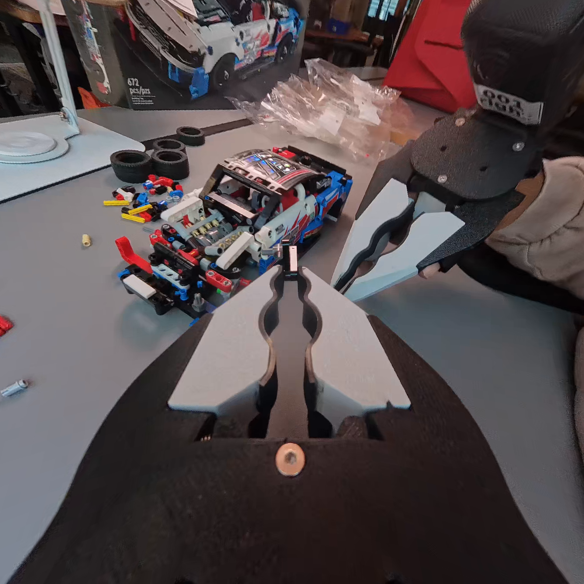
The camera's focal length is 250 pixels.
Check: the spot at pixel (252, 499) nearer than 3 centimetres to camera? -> No
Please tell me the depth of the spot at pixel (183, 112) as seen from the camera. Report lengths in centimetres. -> 48.3
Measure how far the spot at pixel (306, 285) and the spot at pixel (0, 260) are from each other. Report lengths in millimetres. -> 258
